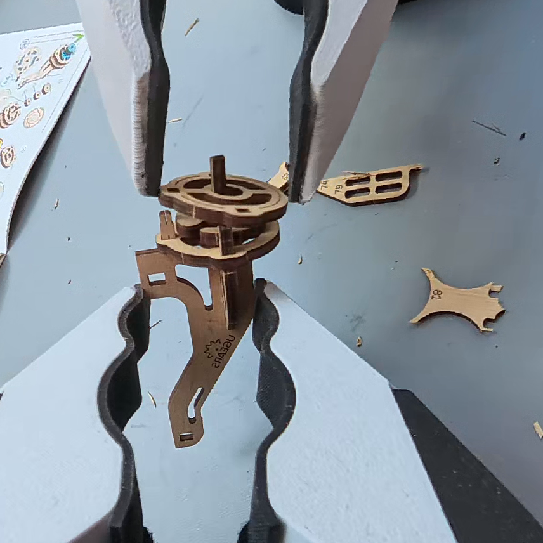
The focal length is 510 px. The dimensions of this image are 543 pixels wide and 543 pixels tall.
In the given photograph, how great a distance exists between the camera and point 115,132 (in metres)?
0.116

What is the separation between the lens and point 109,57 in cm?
11.0

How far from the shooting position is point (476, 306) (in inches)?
6.71

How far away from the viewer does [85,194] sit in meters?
0.257

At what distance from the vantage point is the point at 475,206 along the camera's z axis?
0.617 ft

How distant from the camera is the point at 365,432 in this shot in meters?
0.085

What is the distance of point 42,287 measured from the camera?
241 millimetres

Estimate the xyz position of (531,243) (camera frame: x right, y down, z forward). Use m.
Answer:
(0.080, -0.007, 0.176)

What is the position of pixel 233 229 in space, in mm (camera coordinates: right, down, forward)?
(-9, -9, 118)

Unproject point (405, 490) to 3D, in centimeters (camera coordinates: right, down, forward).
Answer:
(1.9, 3.2, 7.5)

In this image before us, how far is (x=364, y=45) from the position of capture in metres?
0.115

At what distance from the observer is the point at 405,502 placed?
0.073 m

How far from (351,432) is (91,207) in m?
0.206
